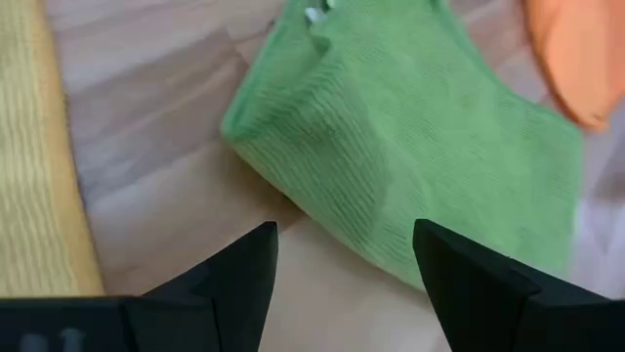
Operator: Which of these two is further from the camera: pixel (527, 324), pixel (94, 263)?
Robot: Pixel (94, 263)
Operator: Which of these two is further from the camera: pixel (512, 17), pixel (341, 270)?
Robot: Pixel (512, 17)
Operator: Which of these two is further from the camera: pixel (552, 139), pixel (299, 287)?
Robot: Pixel (552, 139)
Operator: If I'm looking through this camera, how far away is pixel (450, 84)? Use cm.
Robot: About 18.7cm
